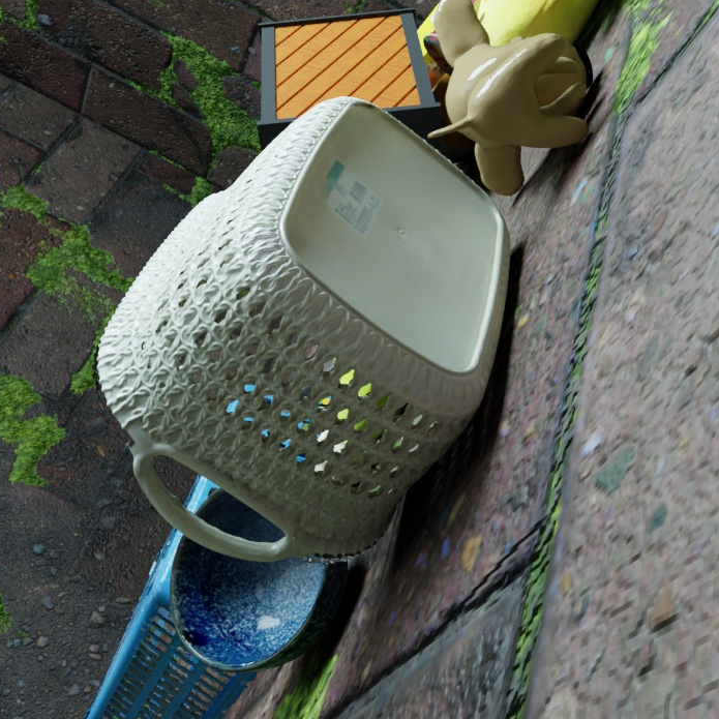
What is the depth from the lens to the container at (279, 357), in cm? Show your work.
Edge pixels: (450, 160), (168, 522)
Physical span across the view ≈ 24.8 cm
Span in the image = √((450 − 168)² + (522 − 160)²) = 459 px
Focal length ≈ 950 px
Depth = focal length × physical span ÷ span in the image = 950 × 24.8 ÷ 459 = 51.3 cm
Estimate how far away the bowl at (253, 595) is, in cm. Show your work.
Edge pixels: (178, 542), (325, 629)
Physical span across the view ≈ 10.0 cm
Span in the image = √((325 − 178)² + (629 − 542)²) = 171 px
Depth = focal length × physical span ÷ span in the image = 950 × 10.0 ÷ 171 = 55.6 cm
